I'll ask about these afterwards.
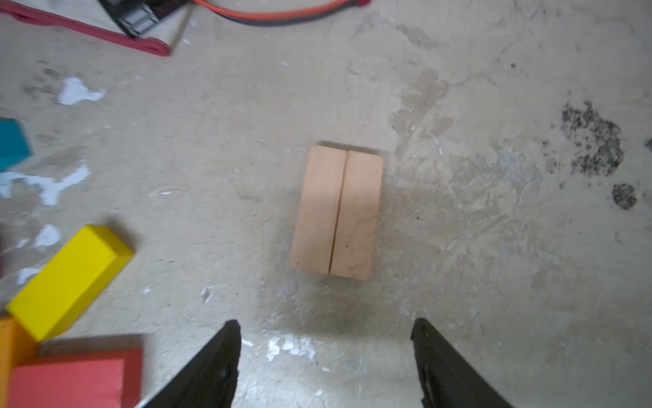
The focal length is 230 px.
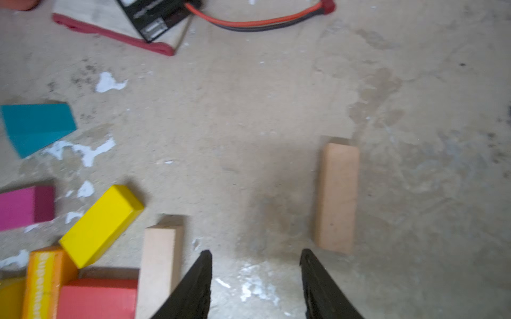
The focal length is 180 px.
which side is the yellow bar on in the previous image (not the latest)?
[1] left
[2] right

1

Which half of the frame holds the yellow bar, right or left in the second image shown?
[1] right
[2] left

2

